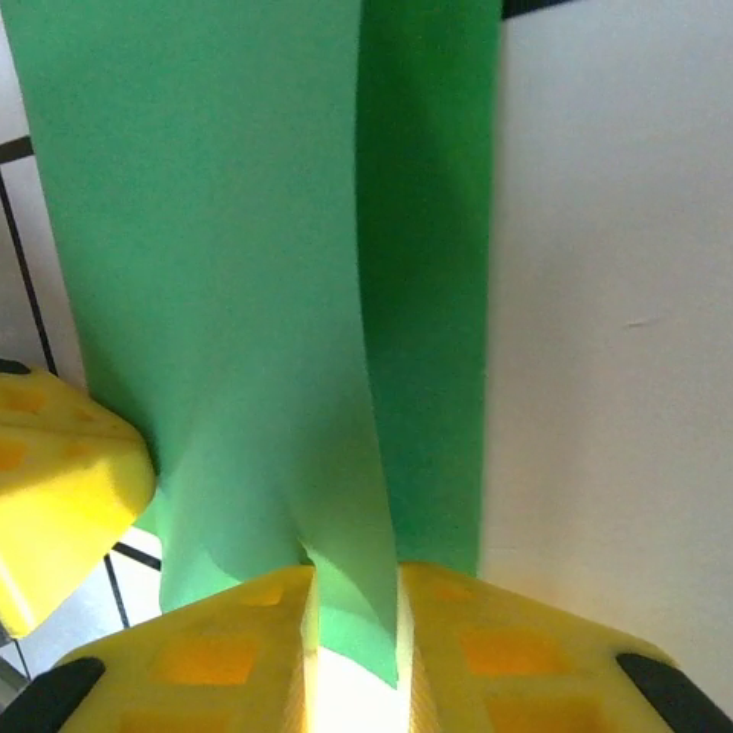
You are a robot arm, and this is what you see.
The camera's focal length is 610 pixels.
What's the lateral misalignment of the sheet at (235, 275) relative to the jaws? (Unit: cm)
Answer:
Probably 2.0 cm left.
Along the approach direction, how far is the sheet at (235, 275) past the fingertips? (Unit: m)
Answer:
0.028 m more.
